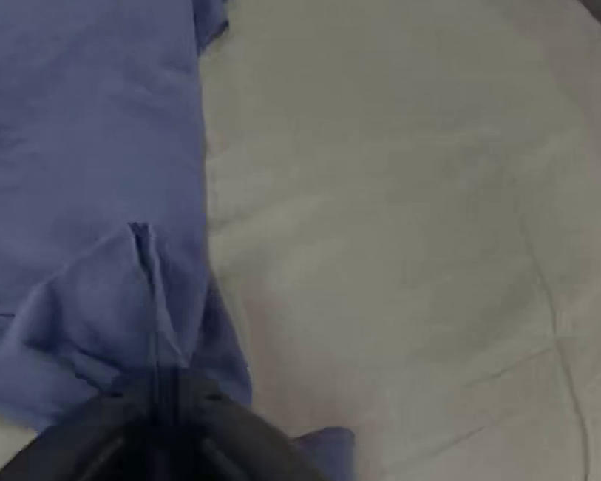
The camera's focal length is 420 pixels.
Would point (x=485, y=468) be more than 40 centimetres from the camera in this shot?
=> no
